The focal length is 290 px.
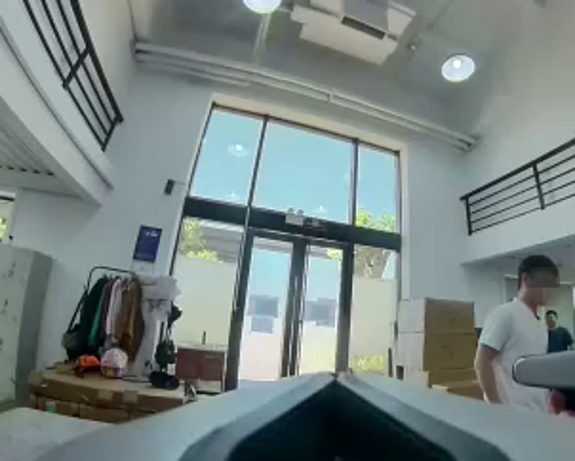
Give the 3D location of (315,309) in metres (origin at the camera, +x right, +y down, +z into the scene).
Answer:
(0.385, 1.147, 4.072)

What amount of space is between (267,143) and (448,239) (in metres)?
3.464

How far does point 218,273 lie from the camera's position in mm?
3906

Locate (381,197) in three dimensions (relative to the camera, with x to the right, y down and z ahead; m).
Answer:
(1.603, -0.578, 4.733)

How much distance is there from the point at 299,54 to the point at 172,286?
410.8 centimetres

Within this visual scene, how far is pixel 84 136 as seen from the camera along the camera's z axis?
2635mm

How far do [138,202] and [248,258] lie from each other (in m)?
1.640

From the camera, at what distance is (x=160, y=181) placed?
3764mm

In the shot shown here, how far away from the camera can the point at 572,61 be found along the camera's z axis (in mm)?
2501

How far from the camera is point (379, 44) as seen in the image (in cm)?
360.8

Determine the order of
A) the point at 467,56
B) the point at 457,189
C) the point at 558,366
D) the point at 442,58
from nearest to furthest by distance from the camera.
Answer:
the point at 558,366
the point at 467,56
the point at 442,58
the point at 457,189

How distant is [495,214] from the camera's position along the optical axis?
3.947 meters

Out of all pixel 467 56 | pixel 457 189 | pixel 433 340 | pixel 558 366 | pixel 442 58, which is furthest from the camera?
pixel 457 189

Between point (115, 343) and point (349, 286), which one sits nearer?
point (115, 343)

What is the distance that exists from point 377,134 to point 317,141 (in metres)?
1.087

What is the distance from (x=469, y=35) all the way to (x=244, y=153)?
418.6 cm

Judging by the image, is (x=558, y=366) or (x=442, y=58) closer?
(x=558, y=366)

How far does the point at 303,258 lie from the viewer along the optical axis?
4.227 meters

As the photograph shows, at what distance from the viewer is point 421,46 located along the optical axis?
4055 millimetres

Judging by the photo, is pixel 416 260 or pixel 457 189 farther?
pixel 457 189

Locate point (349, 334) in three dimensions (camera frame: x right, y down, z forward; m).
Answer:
(0.882, 1.530, 4.008)

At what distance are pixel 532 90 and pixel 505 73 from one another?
74.0 cm

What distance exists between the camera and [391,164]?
16.280 ft
